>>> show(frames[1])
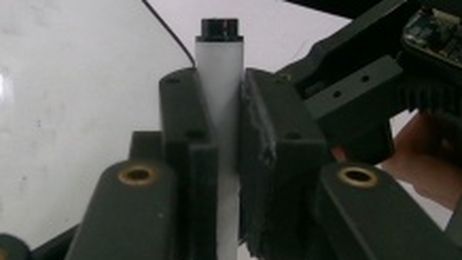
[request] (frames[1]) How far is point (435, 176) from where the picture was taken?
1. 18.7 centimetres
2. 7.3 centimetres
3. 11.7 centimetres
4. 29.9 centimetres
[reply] 1.
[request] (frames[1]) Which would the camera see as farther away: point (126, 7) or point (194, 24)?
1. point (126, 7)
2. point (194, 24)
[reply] 2.
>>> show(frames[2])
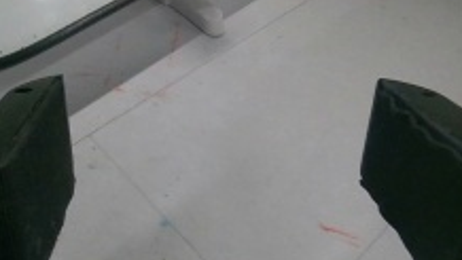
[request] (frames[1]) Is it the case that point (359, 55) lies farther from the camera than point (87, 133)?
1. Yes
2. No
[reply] 2.
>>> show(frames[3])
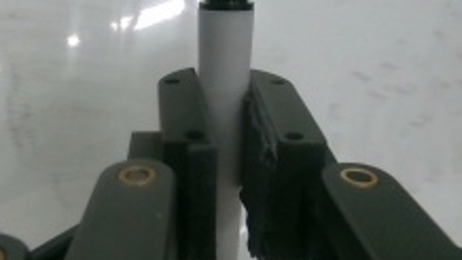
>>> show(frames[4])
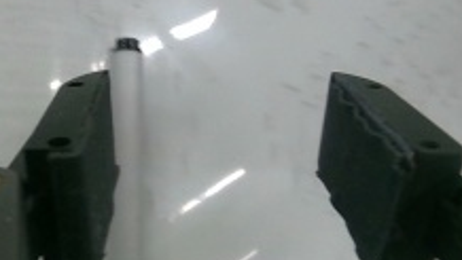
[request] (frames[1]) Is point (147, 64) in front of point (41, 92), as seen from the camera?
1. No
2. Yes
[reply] 1.
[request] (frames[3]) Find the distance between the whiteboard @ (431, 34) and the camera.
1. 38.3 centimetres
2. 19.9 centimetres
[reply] 2.
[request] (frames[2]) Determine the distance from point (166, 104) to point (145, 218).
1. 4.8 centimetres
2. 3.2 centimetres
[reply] 1.
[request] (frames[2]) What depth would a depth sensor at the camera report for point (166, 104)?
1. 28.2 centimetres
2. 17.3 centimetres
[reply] 2.
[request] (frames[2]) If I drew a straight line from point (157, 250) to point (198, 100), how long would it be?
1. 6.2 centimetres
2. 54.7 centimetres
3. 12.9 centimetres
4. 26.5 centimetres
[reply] 1.
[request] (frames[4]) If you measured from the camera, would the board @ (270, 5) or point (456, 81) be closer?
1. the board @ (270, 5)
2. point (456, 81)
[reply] 1.
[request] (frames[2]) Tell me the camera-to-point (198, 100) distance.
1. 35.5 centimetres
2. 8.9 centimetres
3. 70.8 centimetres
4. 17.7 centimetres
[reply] 4.
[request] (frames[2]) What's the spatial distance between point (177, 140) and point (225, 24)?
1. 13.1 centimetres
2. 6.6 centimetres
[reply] 2.
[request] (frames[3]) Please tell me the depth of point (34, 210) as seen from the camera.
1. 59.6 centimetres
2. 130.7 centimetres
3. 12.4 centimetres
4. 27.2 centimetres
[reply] 3.
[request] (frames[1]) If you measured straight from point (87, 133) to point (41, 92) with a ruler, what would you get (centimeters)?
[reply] 3.3 centimetres
